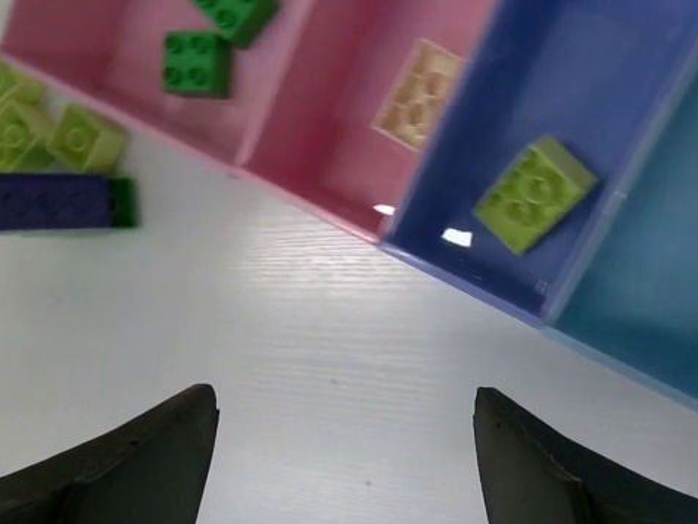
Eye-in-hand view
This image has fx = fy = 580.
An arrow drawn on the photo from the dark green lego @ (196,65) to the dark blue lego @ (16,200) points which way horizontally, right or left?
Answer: left
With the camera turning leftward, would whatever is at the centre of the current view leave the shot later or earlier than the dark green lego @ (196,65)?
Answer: earlier
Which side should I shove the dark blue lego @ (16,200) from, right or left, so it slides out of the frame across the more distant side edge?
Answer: left
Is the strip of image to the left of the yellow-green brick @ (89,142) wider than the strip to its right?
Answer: no
